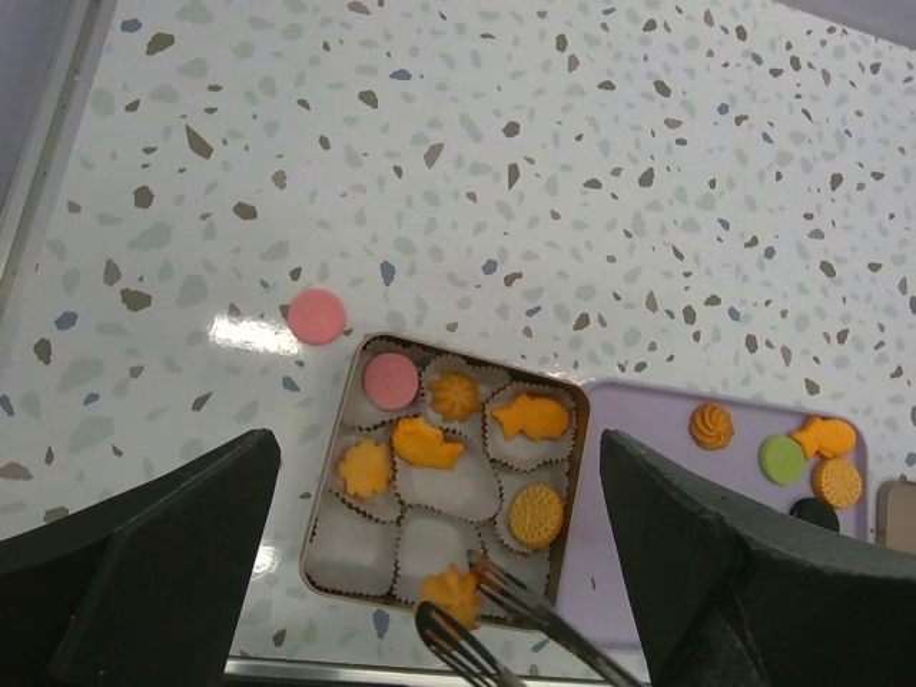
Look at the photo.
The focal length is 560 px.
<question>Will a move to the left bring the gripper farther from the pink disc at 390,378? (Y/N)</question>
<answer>N.</answer>
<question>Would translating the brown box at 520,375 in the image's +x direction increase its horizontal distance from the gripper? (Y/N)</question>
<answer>Y.</answer>
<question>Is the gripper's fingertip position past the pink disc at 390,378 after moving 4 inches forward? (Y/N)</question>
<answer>N.</answer>
